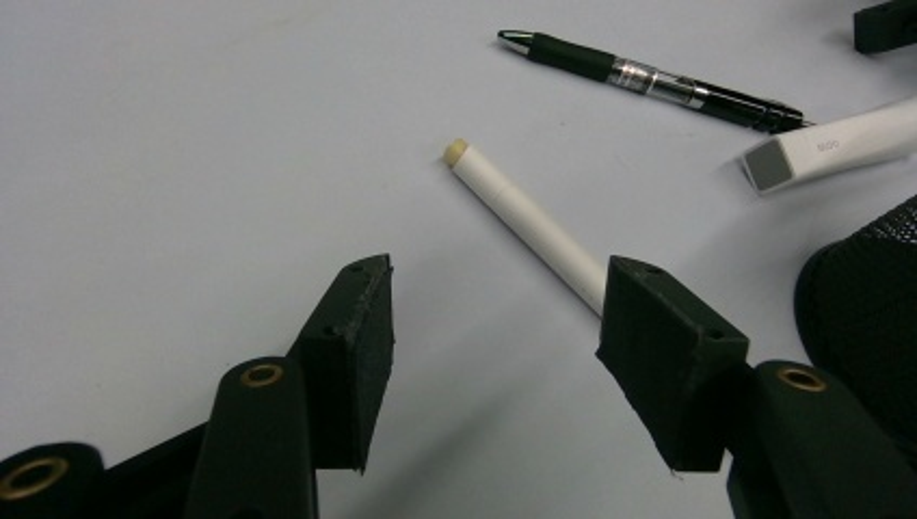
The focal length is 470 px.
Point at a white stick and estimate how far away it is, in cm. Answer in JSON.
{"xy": [526, 225], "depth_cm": 16.8}
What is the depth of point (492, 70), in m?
0.216
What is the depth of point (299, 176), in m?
0.181
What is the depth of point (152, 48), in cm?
20.5
